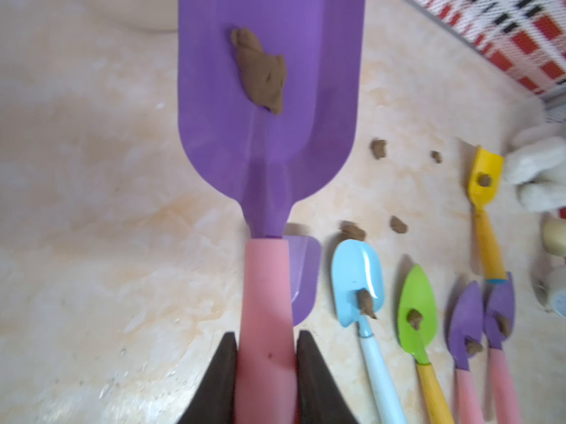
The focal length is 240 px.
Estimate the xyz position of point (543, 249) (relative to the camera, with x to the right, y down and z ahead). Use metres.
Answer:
(0.507, 0.069, 0.507)

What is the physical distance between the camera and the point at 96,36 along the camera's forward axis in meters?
0.20

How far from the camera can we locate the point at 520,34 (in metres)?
0.52

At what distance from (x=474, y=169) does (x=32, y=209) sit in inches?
21.90

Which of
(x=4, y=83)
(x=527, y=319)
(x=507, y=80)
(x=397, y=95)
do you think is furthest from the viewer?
(x=507, y=80)

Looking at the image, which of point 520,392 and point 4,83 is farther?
point 520,392

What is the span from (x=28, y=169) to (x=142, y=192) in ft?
0.26

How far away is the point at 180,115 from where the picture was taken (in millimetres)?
103

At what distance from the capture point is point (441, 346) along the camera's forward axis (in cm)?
34.0

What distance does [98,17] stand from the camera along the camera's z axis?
0.20 metres

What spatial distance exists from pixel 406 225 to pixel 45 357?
15.54 inches

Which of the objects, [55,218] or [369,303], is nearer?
[55,218]

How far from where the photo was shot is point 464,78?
0.47 m

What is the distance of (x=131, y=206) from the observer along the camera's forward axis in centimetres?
19.5

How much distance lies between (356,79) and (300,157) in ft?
0.13

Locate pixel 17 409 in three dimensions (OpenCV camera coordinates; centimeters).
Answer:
(-18.0, 12.6, 14.9)

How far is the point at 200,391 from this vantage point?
65 mm
